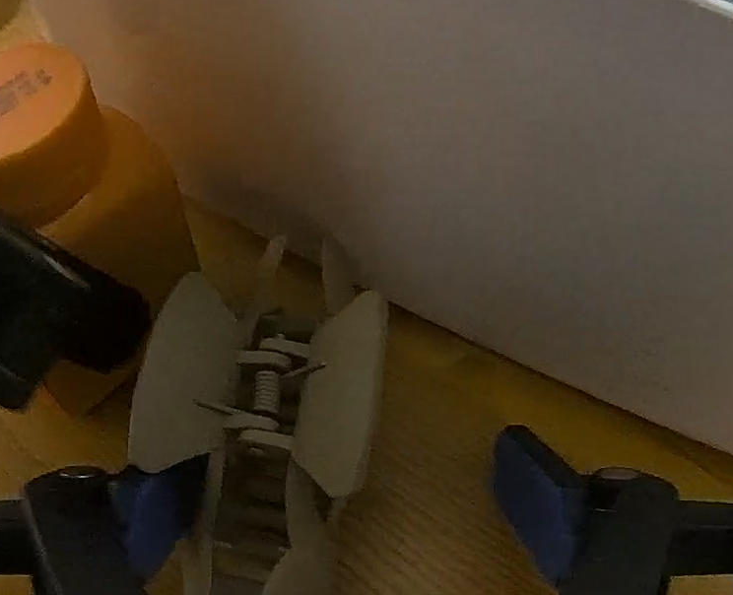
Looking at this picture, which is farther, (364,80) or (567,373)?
(567,373)

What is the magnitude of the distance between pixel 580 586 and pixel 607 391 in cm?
9.0

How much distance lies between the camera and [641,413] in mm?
152

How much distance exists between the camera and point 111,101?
16.5 cm

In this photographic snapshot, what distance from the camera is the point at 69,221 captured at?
0.11m

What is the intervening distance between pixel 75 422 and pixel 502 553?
0.10m

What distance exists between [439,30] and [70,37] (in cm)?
10.2

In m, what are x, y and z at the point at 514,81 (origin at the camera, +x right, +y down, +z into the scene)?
(0.020, -0.029, 0.095)

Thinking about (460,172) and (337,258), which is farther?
(337,258)

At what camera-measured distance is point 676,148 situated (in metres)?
0.09

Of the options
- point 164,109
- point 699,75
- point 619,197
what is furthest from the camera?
point 164,109

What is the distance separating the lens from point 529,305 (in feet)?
0.46

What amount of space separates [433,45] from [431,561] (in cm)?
10.1

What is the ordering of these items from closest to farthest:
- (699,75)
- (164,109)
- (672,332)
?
(699,75)
(672,332)
(164,109)

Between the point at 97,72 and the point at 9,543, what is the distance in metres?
0.12

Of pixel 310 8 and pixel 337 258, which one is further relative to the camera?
pixel 337 258

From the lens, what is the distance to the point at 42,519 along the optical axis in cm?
7.6

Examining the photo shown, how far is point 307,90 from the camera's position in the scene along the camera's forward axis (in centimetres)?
12.0

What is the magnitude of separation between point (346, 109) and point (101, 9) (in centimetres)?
6.0

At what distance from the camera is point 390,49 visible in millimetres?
102

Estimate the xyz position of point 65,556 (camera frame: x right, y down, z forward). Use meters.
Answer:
(-0.032, 0.028, 0.070)

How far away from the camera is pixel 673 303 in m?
0.12

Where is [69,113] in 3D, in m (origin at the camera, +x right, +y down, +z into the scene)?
(-0.046, -0.028, 0.104)
